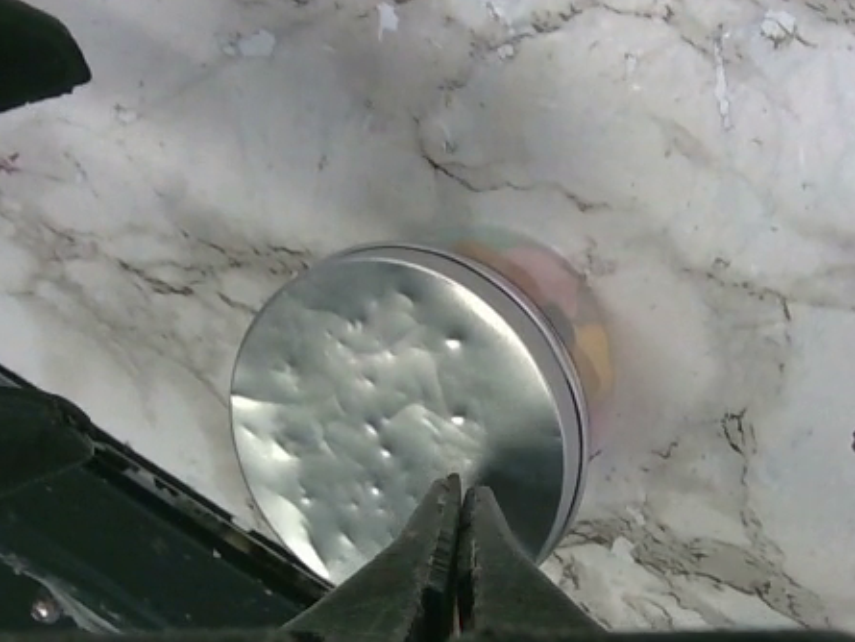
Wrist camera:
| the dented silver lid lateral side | left |
